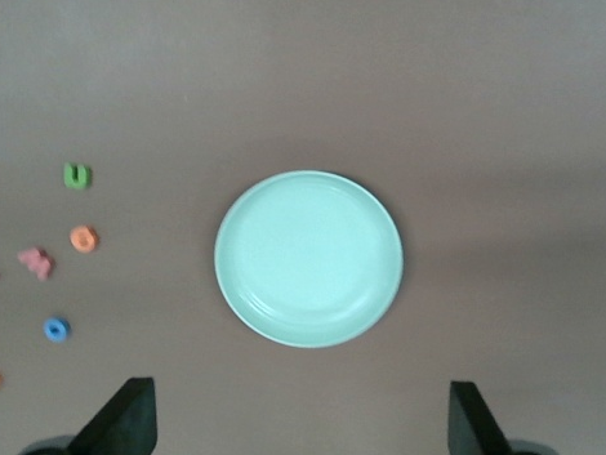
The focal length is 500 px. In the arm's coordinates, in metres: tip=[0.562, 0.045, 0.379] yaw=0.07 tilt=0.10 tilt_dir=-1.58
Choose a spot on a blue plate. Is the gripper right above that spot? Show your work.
Blue plate: pixel (308, 248)
Going straight down, the gripper lands at: (328, 190)
Error right in the picture ≈ -0.024 m
Error up in the picture ≈ -0.065 m
Picture right, in the arm's axes = (cos(yaw), sin(yaw)) = (cos(0.07), sin(0.07)) = (0.998, 0.070)
Picture up, in the arm's axes = (-sin(yaw), cos(yaw)) = (-0.070, 0.998)
Move = error right × picture right + error up × picture up = -0.024 × (0.998, 0.070) + (-0.065) × (-0.070, 0.998) = (-0.019, -0.067) m
Goal = tip + move = (0.562, 0.045) + (-0.019, -0.067) = (0.543, -0.022) m
Length of the move = √((-0.019)² + (-0.067)²) = 0.070 m
Lined up (within 0.02 m)? 0.070 ≥ 0.02, so no
